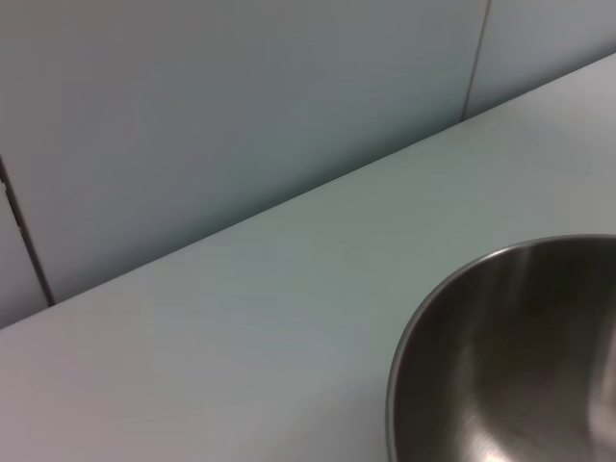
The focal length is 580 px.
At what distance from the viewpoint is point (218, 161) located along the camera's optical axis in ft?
1.308

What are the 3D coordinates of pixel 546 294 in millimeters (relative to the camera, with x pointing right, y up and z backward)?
(122, -30, -296)

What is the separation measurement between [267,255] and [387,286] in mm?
82

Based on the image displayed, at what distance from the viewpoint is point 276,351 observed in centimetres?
33.1

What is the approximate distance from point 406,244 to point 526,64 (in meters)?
0.299

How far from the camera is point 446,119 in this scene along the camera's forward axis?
1.785 ft

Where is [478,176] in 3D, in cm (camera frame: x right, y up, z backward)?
(14.0, 4.5, -46.5)

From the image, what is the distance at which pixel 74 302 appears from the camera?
35.8 cm

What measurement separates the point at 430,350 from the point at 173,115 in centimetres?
20.6

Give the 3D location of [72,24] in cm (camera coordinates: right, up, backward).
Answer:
(-11.5, 10.5, -29.7)

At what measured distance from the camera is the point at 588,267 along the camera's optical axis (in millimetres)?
290

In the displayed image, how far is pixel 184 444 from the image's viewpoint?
0.288 m

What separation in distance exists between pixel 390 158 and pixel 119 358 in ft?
0.883

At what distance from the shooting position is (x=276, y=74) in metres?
0.392

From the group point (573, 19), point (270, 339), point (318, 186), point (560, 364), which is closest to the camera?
point (560, 364)

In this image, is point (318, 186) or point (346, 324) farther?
point (318, 186)

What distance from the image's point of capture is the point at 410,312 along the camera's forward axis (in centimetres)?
35.5

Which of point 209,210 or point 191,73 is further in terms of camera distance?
point 209,210

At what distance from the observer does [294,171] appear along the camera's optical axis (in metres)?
0.451

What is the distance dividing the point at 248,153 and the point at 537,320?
21.8cm

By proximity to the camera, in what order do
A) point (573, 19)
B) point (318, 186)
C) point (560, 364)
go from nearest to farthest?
point (560, 364), point (318, 186), point (573, 19)

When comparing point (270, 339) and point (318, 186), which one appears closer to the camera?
point (270, 339)

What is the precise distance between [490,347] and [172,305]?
7.22 inches
